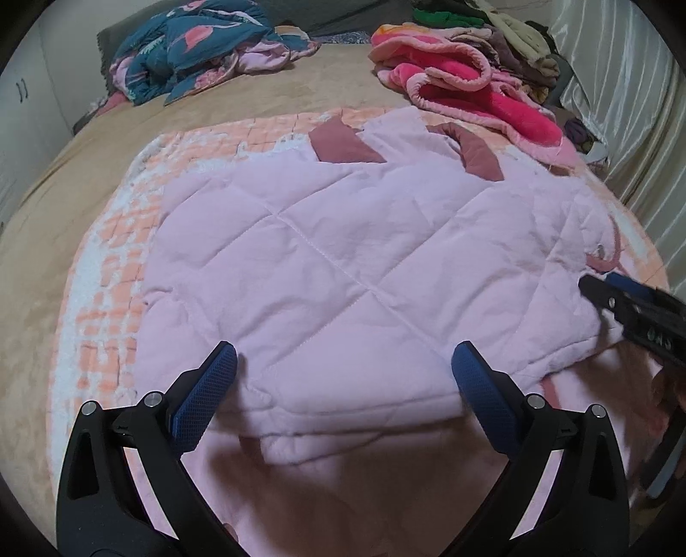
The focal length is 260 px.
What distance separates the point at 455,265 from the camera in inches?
5.13

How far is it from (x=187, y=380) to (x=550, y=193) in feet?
1.057

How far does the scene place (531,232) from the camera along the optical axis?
0.477 feet

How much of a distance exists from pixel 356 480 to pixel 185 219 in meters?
0.192

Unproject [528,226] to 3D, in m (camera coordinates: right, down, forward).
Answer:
(0.129, -0.032, 0.149)

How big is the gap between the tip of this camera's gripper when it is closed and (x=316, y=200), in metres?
0.085

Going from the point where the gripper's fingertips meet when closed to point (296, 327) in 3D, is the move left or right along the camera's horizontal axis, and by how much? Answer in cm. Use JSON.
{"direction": "left", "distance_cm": 2.0}

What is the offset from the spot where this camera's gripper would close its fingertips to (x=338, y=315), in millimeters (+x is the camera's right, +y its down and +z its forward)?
(-1, -16, -13)

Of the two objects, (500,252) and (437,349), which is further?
(500,252)

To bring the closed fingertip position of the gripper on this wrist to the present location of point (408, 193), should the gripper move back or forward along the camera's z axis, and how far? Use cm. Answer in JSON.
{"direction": "forward", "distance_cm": 3.3}

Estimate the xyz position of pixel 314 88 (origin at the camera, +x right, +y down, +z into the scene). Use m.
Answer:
(-0.066, -0.433, 0.512)

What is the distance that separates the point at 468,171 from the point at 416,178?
0.456 ft

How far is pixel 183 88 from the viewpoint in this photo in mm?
584

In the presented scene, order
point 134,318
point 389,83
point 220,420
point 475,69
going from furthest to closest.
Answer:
point 389,83, point 475,69, point 134,318, point 220,420

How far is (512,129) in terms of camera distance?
391 millimetres

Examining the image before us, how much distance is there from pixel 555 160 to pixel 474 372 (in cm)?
47.0

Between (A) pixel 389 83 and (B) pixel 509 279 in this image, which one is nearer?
(B) pixel 509 279

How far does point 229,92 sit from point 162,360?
0.725 m

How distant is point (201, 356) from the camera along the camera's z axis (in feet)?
0.354

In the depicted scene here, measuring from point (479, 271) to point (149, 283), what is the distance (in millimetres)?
192

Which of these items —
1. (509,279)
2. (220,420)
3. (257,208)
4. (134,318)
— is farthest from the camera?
(134,318)

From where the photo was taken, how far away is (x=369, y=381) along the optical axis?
0.101 meters

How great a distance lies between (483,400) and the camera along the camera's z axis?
7.6cm

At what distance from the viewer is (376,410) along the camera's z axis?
0.098 m

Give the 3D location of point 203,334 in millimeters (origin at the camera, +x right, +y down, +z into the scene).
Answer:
(-68, 30, 113)

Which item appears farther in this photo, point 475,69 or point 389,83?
point 389,83

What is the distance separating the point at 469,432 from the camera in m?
0.118
